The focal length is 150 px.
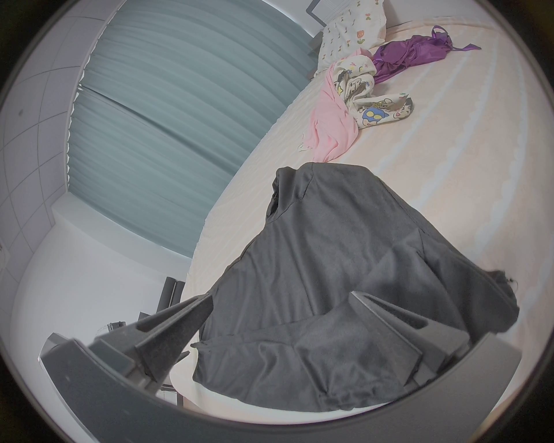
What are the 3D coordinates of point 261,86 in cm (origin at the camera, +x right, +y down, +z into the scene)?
(-13.6, -123.9, 108.0)

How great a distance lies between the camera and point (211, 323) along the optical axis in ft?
1.129

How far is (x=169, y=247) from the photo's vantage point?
2112mm

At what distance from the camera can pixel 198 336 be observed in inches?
15.12

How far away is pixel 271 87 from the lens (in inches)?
43.12

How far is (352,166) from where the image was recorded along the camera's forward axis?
19.3 centimetres

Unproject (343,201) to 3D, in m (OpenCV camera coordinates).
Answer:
(0.092, -0.028, 0.194)

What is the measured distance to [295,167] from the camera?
0.380 m

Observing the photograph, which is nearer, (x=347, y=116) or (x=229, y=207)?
(x=347, y=116)

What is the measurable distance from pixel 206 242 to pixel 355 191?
89.2cm

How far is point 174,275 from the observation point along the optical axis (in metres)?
1.969

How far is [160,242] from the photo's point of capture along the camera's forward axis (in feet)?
6.588

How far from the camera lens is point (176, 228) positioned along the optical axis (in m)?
1.922

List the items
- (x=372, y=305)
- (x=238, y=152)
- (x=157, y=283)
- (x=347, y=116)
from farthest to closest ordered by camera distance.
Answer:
(x=157, y=283)
(x=238, y=152)
(x=347, y=116)
(x=372, y=305)

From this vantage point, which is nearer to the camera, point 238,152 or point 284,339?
point 284,339

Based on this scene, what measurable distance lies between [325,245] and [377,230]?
0.227 feet

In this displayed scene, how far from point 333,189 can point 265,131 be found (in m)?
1.430

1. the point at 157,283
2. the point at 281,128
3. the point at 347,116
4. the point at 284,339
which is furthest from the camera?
the point at 157,283

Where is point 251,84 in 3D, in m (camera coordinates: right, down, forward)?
(-0.229, -1.247, 1.055)

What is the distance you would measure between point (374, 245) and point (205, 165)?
1708 mm

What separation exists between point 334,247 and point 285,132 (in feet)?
2.084

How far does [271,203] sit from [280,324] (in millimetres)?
248

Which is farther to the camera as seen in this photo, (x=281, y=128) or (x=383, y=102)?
(x=281, y=128)
